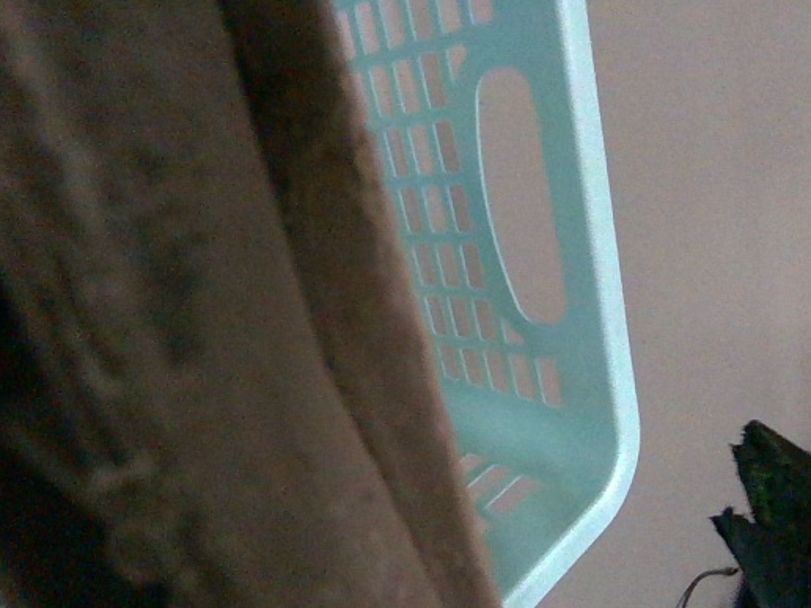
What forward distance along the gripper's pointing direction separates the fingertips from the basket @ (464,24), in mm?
About 180 mm
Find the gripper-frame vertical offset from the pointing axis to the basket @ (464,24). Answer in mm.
43 mm up
